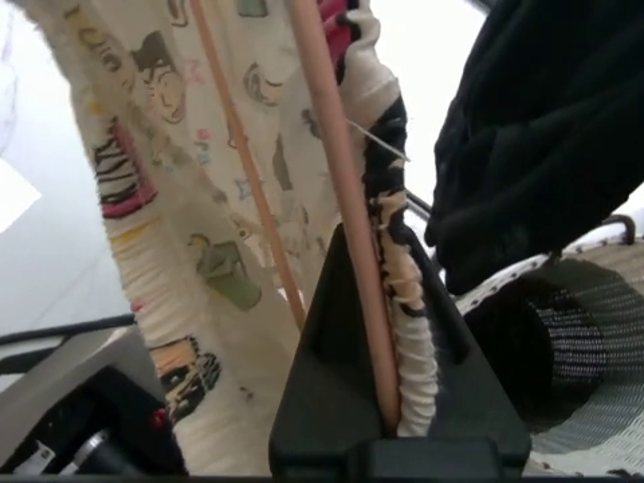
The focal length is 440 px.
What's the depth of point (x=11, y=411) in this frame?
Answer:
It's 74.2 cm away.
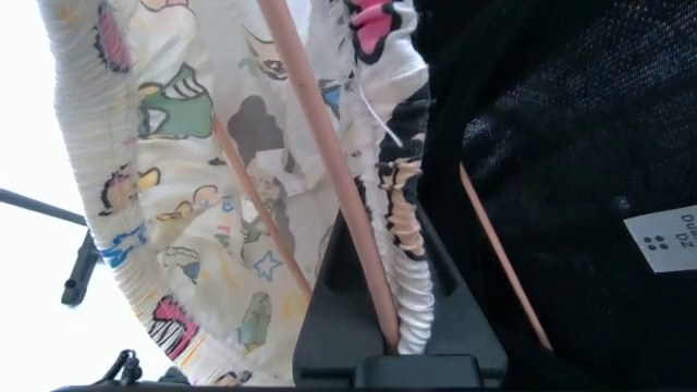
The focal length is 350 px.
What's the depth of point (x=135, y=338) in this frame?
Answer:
It's 94.2 cm away.
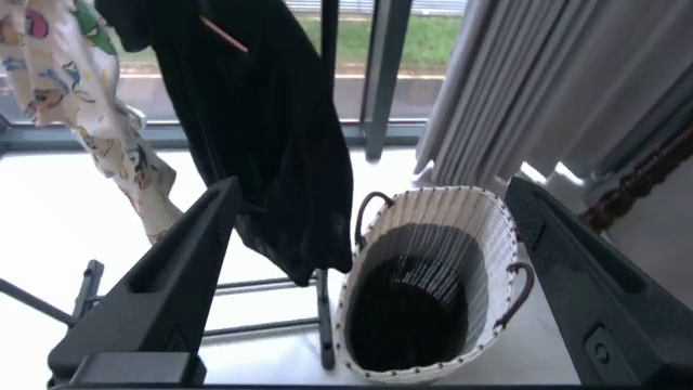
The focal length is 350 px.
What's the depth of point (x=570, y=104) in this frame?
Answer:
It's 116.5 cm away.
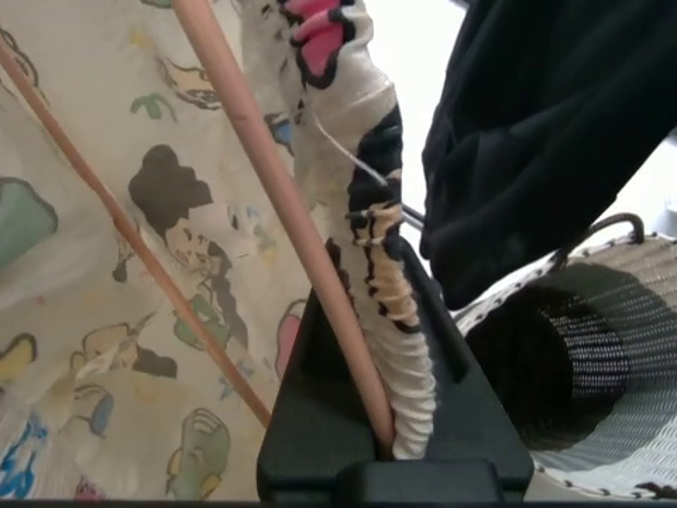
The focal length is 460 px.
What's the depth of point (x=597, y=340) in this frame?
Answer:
It's 99.9 cm away.
